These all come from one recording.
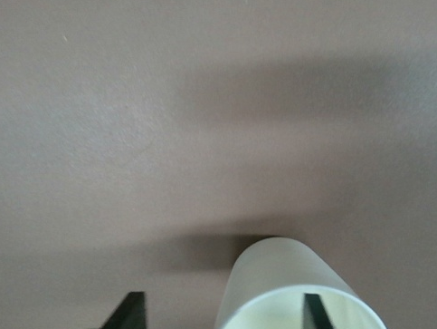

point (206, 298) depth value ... 8.6 in
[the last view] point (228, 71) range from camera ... 7.9 in
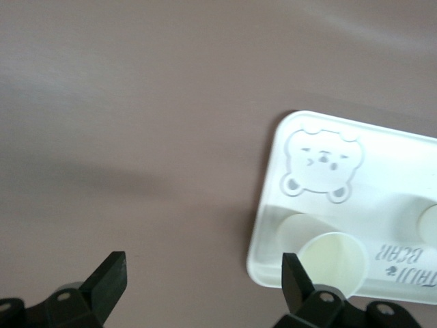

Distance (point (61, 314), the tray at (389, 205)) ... 14.7 in
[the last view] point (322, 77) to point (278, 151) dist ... 3.9 in
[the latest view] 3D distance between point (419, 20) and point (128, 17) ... 13.1 in
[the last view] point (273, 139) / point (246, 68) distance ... 3.4 in
